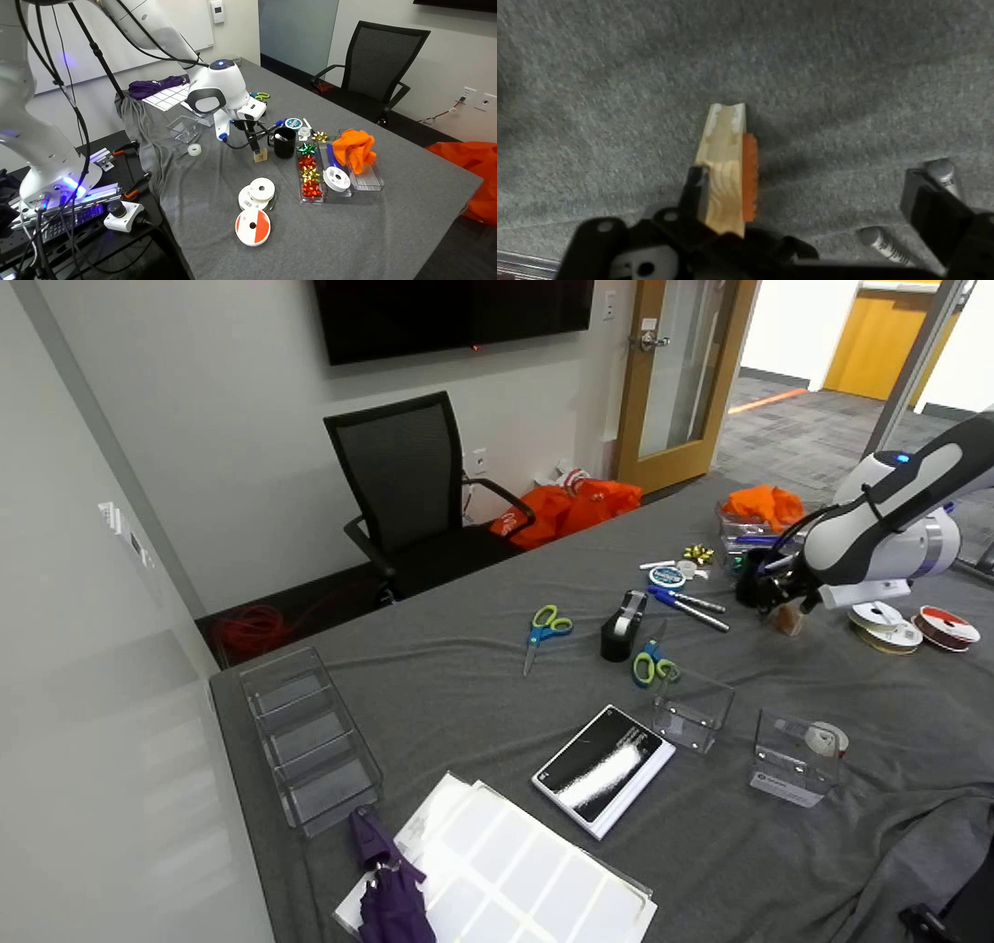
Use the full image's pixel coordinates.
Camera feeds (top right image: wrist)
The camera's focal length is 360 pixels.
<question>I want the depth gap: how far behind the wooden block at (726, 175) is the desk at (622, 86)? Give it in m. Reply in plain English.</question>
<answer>From the viewpoint, the desk at (622, 86) is farther than the wooden block at (726, 175) by approximately 0.026 m.</answer>
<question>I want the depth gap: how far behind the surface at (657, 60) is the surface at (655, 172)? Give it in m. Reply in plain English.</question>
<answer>From the viewpoint, the surface at (655, 172) is farther than the surface at (657, 60) by approximately 0.039 m.</answer>
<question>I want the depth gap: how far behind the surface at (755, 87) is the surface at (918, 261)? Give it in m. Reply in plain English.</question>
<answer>From the viewpoint, the surface at (918, 261) is farther than the surface at (755, 87) by approximately 0.069 m.</answer>
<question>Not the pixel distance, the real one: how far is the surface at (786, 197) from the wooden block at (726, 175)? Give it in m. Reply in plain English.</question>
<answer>The wooden block at (726, 175) lies at a distance from the surface at (786, 197) of about 0.079 m.</answer>
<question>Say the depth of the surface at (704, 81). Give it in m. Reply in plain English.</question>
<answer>In camera coordinates, the surface at (704, 81) has a depth of 0.185 m.</answer>
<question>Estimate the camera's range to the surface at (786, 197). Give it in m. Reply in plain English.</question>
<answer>From the lens, the surface at (786, 197) is about 0.229 m away.</answer>
